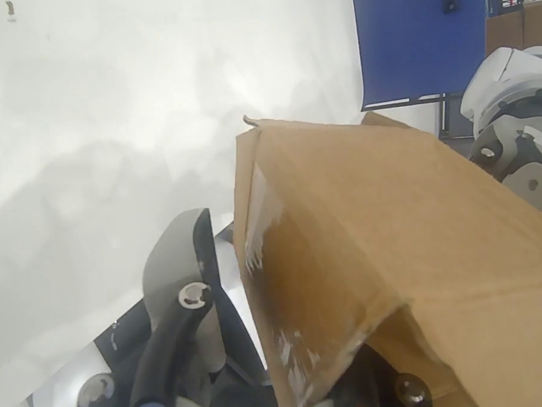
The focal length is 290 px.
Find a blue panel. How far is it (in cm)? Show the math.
Position in the image: (411, 16)
Edge pixels: (355, 17), (486, 2)
Apparent size = √((486 − 355)² + (17 − 2)²) = 132 px
Physical size ≈ 21.1 cm
Distance from the camera = focal length × physical size / apparent size = 290 × 21.1 / 132 = 46.4 cm
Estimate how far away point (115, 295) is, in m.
0.225
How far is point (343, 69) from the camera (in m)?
0.472
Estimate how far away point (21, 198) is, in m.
0.171
